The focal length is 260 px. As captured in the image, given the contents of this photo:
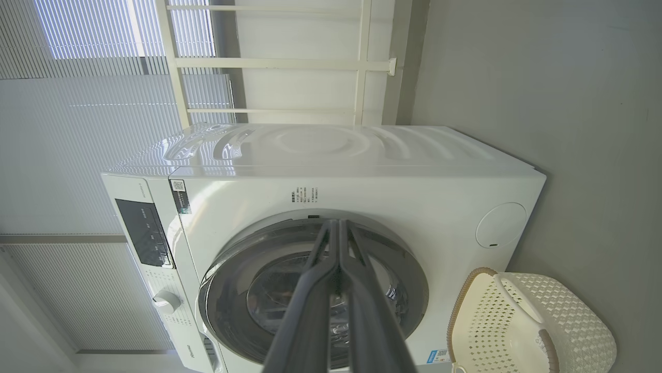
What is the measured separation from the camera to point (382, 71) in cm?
108.1

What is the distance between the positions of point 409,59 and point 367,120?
31.2cm

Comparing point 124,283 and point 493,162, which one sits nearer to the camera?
point 493,162

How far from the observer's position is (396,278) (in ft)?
1.589

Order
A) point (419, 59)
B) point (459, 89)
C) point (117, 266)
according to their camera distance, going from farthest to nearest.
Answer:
1. point (117, 266)
2. point (419, 59)
3. point (459, 89)

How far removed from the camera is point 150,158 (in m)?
0.449

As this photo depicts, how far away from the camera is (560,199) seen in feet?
1.438

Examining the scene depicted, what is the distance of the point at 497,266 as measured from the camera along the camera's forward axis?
536 mm

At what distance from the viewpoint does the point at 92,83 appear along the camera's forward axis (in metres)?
1.037

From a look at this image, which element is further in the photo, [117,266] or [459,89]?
[117,266]

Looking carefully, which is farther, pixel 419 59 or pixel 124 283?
pixel 124 283

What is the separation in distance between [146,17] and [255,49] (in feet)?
1.461

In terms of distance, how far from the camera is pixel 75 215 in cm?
131.6

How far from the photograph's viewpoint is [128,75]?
1036 millimetres

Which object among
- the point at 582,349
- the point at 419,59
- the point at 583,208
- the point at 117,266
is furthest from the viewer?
the point at 117,266

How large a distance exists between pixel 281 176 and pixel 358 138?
0.689 feet

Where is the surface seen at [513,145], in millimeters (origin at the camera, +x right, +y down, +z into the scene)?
(397, -89, 542)

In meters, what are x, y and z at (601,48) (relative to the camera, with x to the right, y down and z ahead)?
(0.406, -0.208, 0.352)

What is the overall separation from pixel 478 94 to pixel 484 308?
0.528 m

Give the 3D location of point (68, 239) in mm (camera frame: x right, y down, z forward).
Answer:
(-1501, 300, 1363)

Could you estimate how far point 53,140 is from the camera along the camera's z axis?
1.124 meters

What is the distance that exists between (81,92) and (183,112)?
21.66 inches

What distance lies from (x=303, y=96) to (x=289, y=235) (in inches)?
32.63
